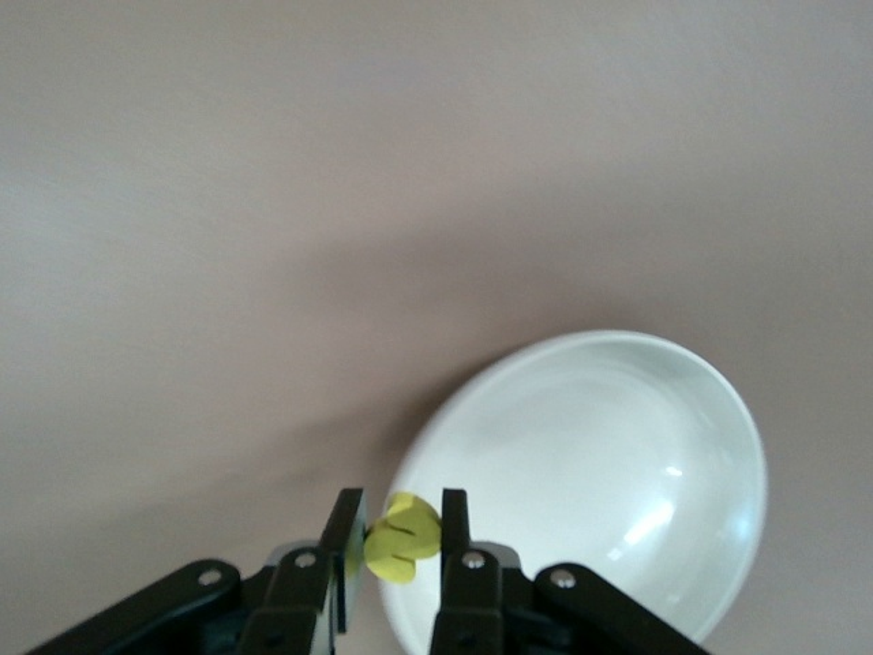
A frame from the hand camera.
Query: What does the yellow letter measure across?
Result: 2.0cm
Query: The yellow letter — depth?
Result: 15.8cm
